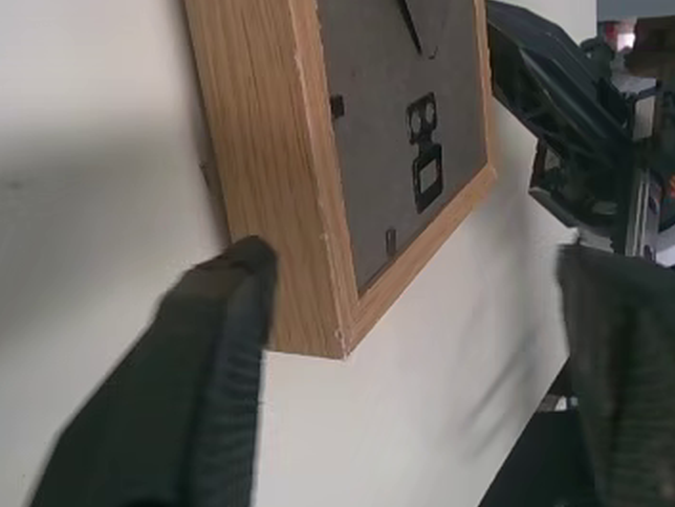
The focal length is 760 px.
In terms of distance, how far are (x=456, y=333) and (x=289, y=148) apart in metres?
0.142

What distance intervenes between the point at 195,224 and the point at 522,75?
0.467 feet

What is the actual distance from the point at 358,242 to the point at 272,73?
0.038 meters

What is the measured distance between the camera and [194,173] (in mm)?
138

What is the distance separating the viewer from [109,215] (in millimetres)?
120

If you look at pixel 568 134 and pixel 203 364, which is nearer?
pixel 203 364

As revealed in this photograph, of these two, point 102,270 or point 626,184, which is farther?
point 626,184

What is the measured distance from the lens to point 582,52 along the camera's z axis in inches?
10.12

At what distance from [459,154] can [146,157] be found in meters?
0.101

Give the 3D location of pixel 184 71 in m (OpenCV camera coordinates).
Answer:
(-0.027, -0.033, 0.133)

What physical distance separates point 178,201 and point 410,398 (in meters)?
0.117

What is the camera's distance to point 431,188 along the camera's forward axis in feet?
0.604

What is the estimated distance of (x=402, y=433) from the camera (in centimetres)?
22.3

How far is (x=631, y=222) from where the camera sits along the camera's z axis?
9.81 inches

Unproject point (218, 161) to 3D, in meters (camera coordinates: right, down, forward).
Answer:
(-0.022, -0.017, 0.138)

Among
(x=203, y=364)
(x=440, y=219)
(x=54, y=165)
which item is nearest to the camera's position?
(x=203, y=364)

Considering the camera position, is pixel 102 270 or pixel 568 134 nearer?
pixel 102 270

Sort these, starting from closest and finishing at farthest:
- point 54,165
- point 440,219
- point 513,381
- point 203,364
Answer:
point 203,364 < point 54,165 < point 440,219 < point 513,381

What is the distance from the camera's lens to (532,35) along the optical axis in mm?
240

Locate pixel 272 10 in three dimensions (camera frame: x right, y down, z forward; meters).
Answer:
(-0.010, -0.039, 0.120)

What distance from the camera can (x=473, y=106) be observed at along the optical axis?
0.210 metres

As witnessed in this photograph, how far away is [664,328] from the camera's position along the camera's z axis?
0.074 metres

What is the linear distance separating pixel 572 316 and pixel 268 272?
0.040 m
